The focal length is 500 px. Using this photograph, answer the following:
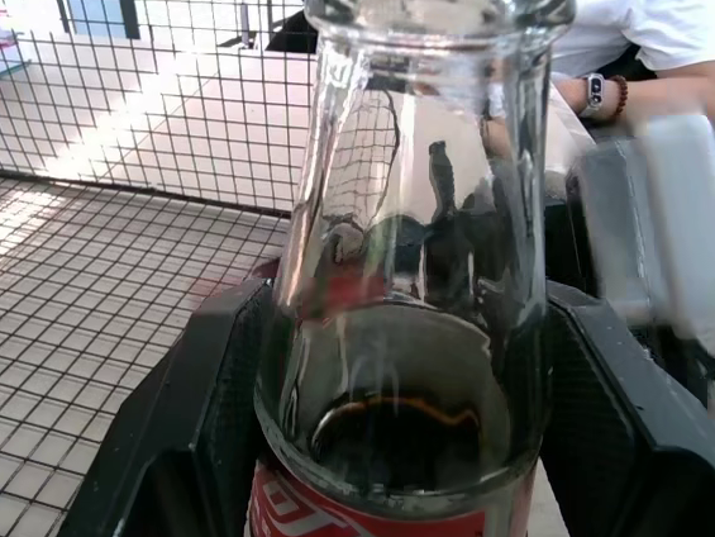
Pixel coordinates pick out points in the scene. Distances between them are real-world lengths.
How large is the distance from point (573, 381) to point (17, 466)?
0.672 ft

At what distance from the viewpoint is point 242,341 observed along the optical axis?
7.4 cm

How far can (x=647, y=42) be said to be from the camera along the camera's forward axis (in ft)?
2.637

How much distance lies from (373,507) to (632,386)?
3.6cm

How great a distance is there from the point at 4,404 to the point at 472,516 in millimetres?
214

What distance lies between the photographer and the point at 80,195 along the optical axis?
33.7 cm

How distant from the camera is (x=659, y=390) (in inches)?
2.47

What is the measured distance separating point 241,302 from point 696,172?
8.7cm

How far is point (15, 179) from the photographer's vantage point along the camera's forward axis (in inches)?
13.90

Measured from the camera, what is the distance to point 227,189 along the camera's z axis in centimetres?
34.6

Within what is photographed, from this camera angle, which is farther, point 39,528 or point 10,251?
point 10,251

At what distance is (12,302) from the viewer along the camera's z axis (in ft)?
0.832

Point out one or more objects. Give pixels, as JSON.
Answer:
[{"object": "bottle", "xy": [425, 205]}]

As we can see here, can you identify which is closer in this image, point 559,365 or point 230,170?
point 559,365

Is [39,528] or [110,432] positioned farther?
[39,528]

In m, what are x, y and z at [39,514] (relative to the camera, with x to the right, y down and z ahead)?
(-0.111, 0.086, 0.173)

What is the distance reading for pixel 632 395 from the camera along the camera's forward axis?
6.2 centimetres

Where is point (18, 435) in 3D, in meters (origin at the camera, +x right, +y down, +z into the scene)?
(-0.135, 0.066, 0.195)
